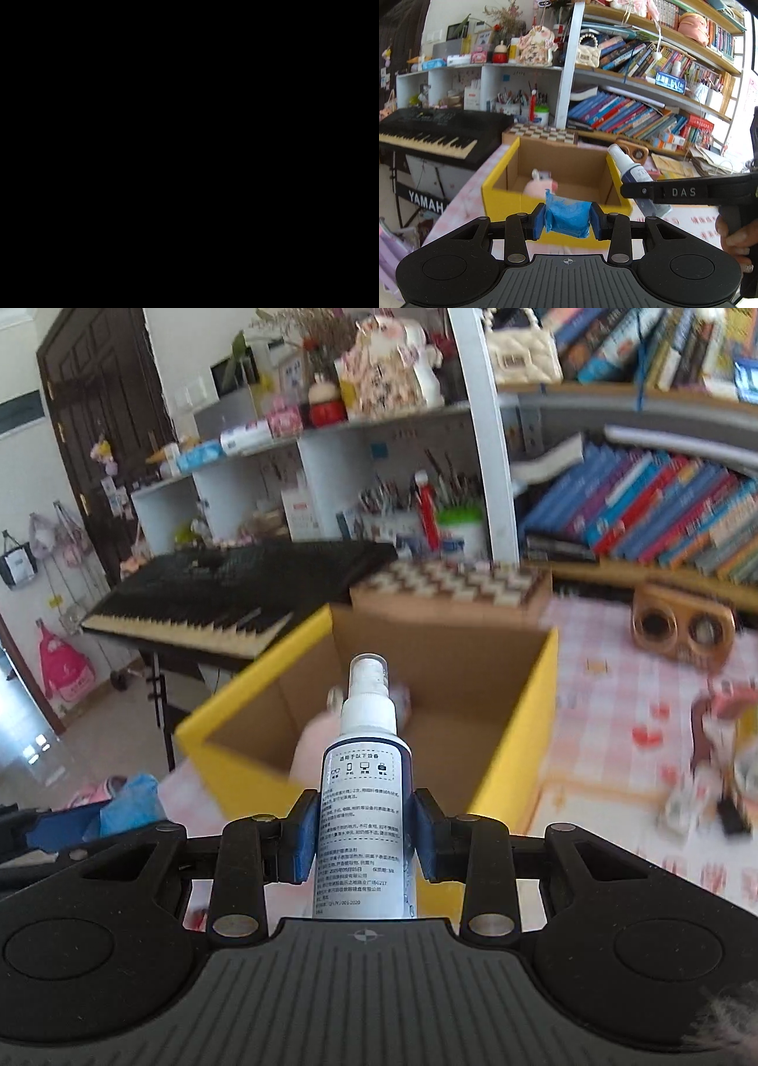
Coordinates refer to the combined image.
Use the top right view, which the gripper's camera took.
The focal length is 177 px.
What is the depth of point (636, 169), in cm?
19.8
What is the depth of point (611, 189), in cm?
36.7
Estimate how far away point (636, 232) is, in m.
0.089
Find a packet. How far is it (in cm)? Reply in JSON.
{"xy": [567, 219], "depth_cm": 12.2}
